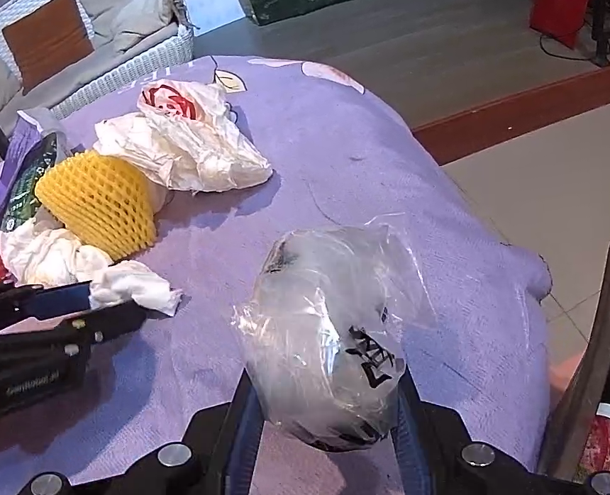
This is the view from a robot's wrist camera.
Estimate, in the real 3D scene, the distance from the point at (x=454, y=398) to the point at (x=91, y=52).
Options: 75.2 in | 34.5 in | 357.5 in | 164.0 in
75.2 in
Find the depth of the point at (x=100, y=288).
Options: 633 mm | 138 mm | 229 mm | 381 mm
229 mm
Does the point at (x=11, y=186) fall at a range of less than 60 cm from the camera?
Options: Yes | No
Yes
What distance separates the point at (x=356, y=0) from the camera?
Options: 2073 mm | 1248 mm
2073 mm
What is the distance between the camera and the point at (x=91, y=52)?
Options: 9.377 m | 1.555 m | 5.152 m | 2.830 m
1.555 m
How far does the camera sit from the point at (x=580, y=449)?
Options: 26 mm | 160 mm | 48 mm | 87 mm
160 mm
